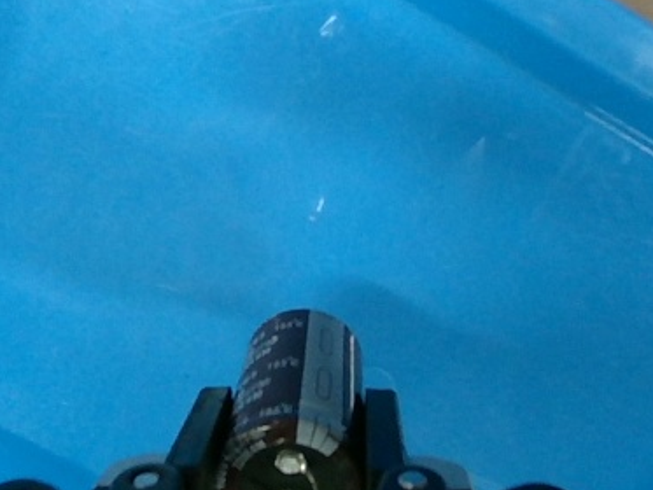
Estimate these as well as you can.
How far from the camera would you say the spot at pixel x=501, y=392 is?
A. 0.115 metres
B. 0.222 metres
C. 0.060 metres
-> B.
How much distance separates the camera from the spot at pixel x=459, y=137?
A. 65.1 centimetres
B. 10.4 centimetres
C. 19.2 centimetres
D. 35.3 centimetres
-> C.
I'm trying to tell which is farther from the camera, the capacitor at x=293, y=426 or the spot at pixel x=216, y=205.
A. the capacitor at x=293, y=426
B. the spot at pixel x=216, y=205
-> B.
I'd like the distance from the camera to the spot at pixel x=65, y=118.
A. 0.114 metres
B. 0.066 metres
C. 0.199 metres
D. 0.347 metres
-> C.
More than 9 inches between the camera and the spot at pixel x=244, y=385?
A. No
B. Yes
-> A.
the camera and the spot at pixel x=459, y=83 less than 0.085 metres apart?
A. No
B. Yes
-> A.
